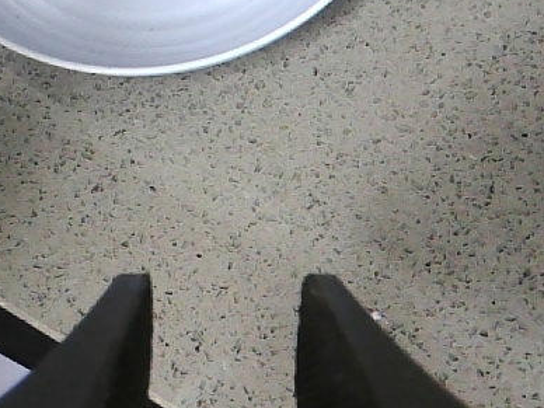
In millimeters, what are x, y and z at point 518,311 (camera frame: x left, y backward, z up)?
(-88, -260, -38)

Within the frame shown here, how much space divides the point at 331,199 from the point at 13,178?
0.13m

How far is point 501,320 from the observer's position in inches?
10.21

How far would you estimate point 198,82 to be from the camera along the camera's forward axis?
0.28m

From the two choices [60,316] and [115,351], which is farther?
[60,316]

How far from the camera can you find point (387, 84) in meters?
0.28

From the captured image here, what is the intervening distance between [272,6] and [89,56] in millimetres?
76

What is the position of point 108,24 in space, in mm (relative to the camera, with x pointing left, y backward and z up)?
(68, -280, 75)

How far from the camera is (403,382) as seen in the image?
8.6cm

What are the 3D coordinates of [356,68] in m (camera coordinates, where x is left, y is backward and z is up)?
(-0.035, -0.282, 0.056)

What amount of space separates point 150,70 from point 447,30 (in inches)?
4.85

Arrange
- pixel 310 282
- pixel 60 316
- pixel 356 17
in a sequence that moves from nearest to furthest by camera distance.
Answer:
pixel 310 282 < pixel 60 316 < pixel 356 17

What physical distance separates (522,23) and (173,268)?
0.564 ft

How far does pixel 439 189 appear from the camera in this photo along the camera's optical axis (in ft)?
0.89

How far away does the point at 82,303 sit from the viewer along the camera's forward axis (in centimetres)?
26.3

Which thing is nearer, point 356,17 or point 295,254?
point 295,254

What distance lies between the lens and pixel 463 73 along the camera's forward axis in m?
0.28

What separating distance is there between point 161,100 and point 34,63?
58 millimetres

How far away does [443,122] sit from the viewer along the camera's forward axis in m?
0.28

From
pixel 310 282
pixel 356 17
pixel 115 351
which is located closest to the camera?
pixel 115 351

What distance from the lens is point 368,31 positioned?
286mm

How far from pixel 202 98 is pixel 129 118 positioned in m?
0.03
